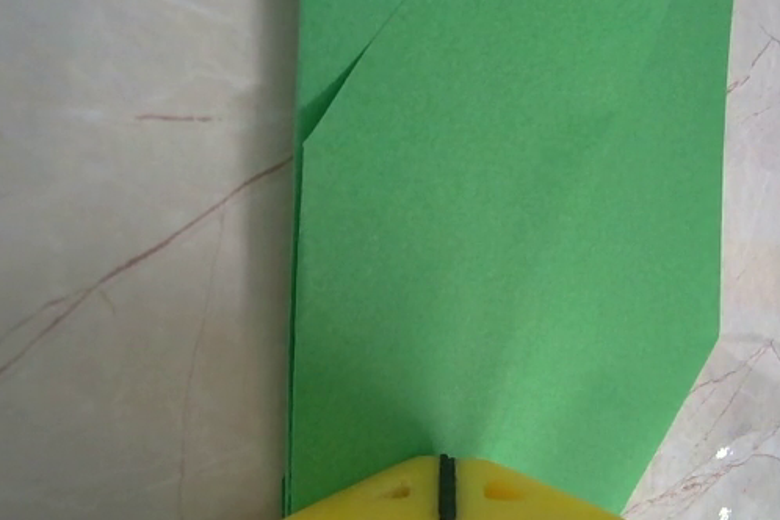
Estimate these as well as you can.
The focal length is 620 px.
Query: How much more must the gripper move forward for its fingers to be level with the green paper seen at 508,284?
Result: 1.4cm.
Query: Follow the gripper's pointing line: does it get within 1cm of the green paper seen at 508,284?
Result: No.
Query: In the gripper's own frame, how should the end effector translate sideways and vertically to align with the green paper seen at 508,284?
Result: 0.9cm right, then 2.9cm up.
